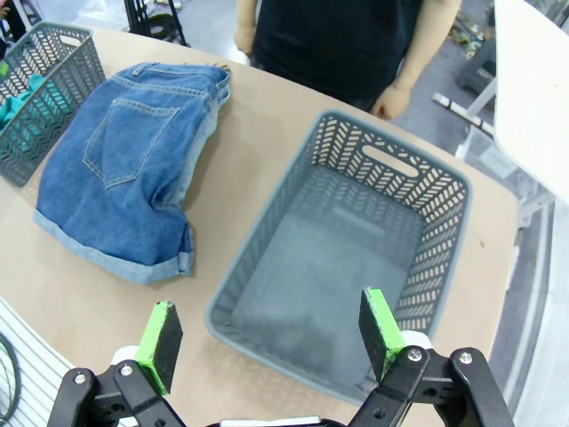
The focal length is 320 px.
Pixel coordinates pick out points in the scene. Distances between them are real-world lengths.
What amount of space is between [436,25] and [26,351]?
96.5cm

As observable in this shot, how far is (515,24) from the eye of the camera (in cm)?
82.9

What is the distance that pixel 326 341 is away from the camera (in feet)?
1.339

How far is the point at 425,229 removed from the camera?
0.467 metres

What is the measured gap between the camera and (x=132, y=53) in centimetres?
56.8

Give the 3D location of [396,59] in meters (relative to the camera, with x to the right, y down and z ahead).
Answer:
(0.245, -0.359, 0.620)

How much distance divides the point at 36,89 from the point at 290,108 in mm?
440

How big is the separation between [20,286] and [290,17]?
70.2cm

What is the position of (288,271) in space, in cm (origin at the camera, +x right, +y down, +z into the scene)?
(0.5, 6.7, 43.6)

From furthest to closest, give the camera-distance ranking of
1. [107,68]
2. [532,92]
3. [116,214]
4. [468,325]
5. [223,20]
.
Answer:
[223,20]
[532,92]
[107,68]
[468,325]
[116,214]

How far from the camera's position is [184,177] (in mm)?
400

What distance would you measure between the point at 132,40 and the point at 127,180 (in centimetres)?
44.8

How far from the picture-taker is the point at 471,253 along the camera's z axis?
0.471 m

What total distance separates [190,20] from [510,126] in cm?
206.9

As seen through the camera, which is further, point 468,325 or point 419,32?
point 419,32

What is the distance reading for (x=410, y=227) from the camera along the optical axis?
0.473m

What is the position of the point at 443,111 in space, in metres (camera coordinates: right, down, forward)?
(0.981, -0.685, 1.753)

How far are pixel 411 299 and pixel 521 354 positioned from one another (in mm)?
1507

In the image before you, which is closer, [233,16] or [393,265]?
[393,265]

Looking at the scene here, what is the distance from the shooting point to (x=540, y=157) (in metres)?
0.587

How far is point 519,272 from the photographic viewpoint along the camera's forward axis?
1.425 meters

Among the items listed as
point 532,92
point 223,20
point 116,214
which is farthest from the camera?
point 223,20

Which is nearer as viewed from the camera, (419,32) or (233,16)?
(419,32)
